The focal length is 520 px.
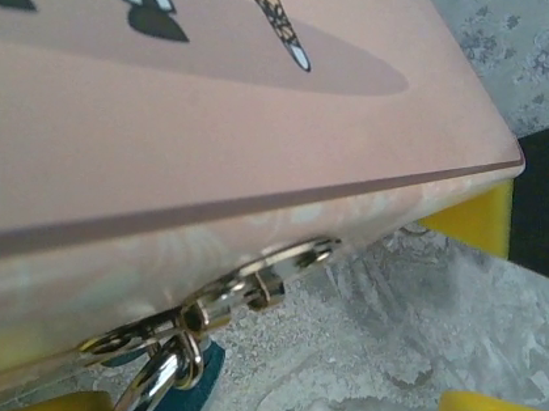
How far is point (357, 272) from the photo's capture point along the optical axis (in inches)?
8.73

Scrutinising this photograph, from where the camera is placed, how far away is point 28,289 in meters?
0.04

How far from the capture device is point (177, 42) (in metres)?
0.06

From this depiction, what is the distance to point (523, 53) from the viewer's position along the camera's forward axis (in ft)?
1.85

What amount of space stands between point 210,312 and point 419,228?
0.24 meters

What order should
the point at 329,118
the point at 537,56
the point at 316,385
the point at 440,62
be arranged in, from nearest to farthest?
the point at 329,118
the point at 440,62
the point at 316,385
the point at 537,56

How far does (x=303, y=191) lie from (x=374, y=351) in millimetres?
150

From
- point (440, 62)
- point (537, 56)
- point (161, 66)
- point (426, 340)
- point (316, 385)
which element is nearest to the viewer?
point (161, 66)

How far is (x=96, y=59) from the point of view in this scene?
53mm

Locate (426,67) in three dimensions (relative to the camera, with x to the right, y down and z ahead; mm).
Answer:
(37, -34, 127)

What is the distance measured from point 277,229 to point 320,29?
4.6cm

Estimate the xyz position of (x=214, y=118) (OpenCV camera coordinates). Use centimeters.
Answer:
(-0.7, -1.0, 6.2)

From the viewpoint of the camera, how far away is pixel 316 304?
18.9 cm

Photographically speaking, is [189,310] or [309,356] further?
[309,356]

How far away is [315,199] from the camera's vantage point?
7.0 cm

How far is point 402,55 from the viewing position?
11.8cm

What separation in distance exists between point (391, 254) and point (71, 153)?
0.22 m

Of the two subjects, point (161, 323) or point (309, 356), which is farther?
point (309, 356)

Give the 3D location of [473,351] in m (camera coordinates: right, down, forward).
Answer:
(0.105, 0.077, 0.269)

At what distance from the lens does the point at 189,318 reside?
71mm

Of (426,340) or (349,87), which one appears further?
(426,340)

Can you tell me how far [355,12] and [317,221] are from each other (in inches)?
2.31

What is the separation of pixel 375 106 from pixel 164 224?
57 millimetres
